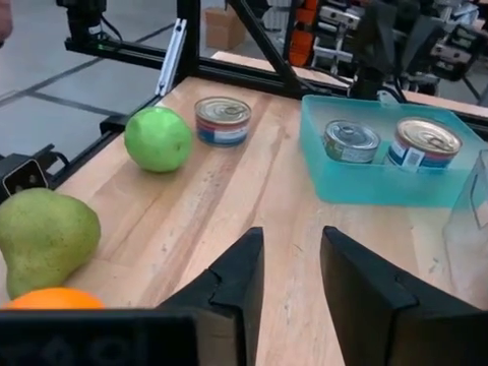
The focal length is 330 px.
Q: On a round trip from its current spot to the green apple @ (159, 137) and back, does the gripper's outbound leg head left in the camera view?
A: Yes.
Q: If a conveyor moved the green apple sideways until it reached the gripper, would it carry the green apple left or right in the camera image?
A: Right.
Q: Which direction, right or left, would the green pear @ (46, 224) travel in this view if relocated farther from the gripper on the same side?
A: Left.
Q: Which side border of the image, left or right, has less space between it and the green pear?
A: Left.
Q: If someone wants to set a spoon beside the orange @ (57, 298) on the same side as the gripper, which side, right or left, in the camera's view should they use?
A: Right.
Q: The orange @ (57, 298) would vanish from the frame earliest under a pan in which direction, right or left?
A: Right.
